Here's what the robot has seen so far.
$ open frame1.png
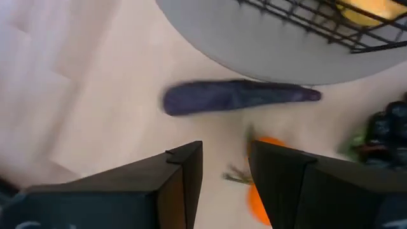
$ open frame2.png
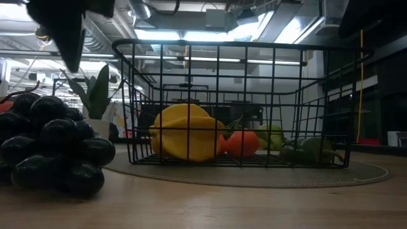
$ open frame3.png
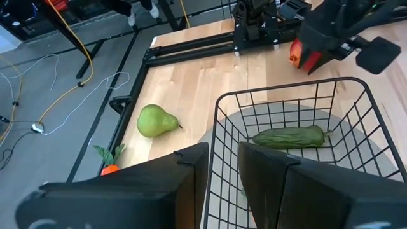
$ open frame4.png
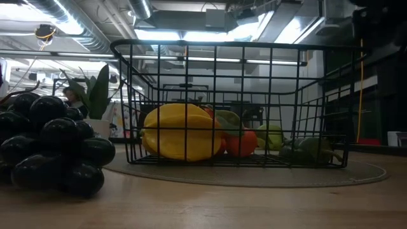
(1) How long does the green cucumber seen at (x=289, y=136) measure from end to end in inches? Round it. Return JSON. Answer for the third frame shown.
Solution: {"value_in": 6}
